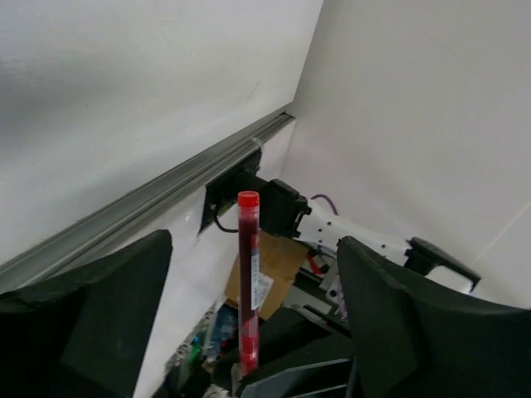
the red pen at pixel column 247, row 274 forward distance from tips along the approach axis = 0.7 cm
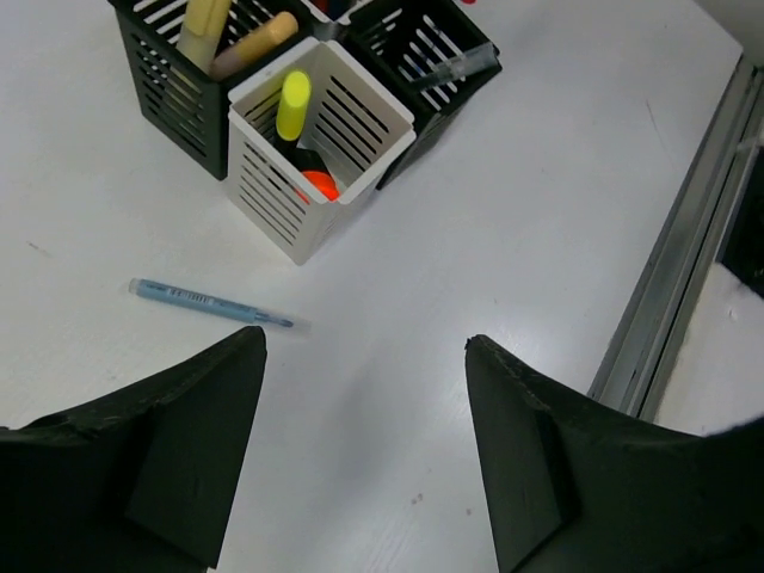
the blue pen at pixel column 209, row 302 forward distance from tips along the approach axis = 10.6 cm
